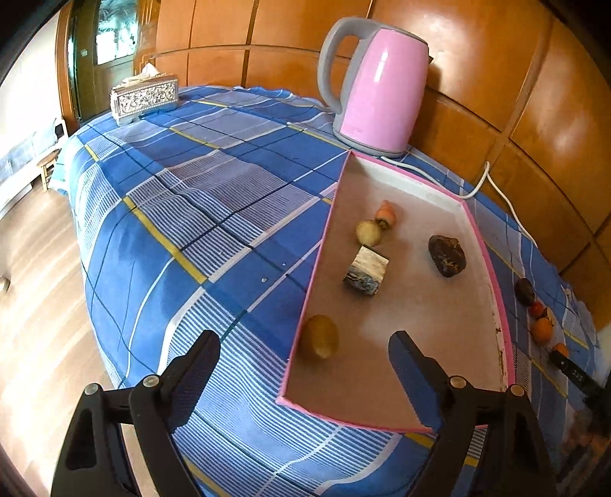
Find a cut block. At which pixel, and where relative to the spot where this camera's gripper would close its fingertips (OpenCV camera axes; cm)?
(367, 268), offset (4.3, -3.3, 2.5)

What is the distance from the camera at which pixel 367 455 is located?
0.360 ft

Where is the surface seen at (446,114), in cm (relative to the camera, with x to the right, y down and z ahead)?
(31.1, -33.0, 35.9)

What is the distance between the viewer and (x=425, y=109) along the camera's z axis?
382 mm

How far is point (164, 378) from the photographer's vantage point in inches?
2.60

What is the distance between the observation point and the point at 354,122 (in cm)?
32.2

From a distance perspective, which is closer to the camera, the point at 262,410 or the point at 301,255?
the point at 262,410

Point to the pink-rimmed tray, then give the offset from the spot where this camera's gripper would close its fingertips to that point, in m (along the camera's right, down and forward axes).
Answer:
[493, 275], offset (0.198, -0.026, 0.056)

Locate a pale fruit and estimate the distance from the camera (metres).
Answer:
(368, 231), 0.191 metres

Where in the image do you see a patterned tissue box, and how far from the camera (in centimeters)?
(144, 98), 32.9 centimeters

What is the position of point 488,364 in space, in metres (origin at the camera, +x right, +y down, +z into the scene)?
(0.165, 0.088, 0.147)

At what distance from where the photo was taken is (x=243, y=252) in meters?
0.179

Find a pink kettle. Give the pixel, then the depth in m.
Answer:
(379, 88), 0.266 m

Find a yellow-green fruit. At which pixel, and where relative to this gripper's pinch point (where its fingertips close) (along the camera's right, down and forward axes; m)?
[319,341], offset (0.009, 0.006, -0.008)

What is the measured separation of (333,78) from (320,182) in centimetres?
41.4

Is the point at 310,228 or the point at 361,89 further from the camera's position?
the point at 361,89

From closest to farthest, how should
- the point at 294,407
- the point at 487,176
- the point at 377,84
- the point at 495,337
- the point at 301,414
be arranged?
the point at 294,407, the point at 301,414, the point at 495,337, the point at 377,84, the point at 487,176

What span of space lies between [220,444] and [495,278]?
29.1 centimetres

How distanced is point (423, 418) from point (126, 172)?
36.5cm

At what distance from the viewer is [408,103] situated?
280 mm

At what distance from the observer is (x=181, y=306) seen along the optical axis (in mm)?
149

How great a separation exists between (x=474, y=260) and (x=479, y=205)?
0.781 feet

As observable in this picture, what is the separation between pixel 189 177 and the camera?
0.759ft
